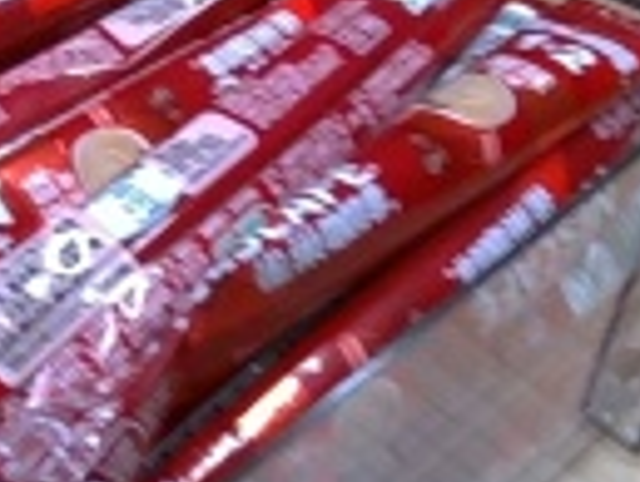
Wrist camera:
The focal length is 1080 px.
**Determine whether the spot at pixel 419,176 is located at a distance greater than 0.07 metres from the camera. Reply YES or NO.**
YES

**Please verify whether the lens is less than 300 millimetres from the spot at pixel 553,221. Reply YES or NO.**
YES

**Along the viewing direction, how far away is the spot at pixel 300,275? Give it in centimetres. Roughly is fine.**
14 centimetres.

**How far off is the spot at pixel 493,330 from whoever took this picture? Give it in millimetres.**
It's about 168 millimetres away.

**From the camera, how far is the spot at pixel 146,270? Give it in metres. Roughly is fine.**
The depth is 0.15 metres.

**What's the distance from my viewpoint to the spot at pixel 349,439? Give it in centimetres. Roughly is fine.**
It's roughly 15 centimetres from the lens.

